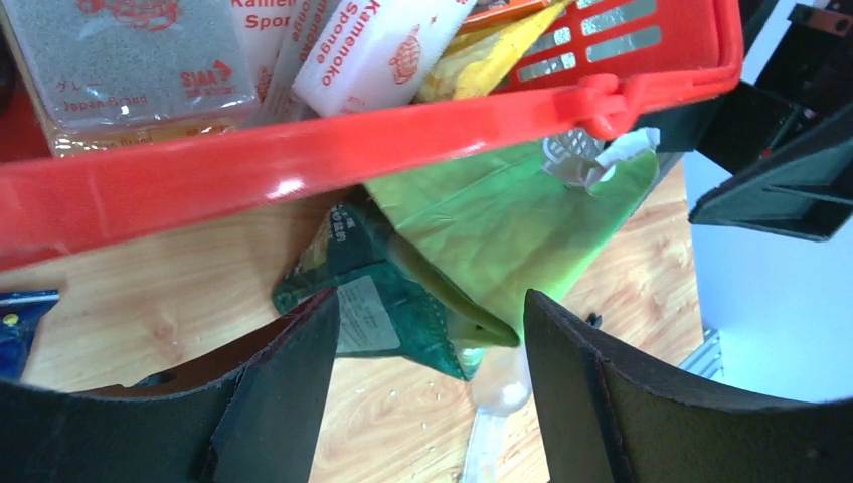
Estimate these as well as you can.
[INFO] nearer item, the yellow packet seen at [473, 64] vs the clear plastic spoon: The yellow packet
